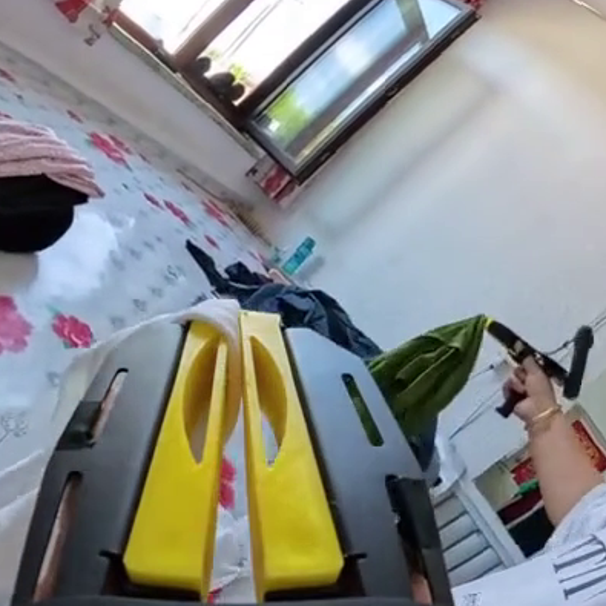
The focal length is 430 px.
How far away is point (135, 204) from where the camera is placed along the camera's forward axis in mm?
1370

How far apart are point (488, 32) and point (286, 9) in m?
1.343

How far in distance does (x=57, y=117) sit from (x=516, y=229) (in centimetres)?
227.6

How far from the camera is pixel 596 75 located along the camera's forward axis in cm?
213.1

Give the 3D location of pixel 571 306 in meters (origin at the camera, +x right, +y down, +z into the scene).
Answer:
(1.422, 0.010, 2.061)

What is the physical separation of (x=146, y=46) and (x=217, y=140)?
2.194 feet

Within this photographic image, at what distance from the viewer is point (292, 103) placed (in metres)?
2.671

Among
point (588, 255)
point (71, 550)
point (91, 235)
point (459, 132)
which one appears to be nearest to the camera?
point (71, 550)

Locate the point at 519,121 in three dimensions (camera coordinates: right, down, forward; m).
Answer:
(1.308, -1.060, 2.295)

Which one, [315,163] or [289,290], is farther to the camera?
[315,163]

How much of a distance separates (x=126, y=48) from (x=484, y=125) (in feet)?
6.592

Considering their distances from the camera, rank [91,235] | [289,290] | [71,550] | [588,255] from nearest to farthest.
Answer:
[71,550], [91,235], [289,290], [588,255]

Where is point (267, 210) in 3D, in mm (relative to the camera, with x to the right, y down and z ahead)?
(-230, -620, 2855)

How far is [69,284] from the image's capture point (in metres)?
0.742

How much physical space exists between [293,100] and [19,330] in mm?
2549

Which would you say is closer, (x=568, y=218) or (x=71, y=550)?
(x=71, y=550)

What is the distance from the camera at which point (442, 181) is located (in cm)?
243.1

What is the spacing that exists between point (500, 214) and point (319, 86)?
4.579 ft

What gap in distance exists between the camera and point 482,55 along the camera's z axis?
2.427m

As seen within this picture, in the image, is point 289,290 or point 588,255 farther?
point 588,255

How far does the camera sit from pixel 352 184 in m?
2.645

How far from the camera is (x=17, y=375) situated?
0.487 m

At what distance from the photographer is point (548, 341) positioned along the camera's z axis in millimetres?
2075
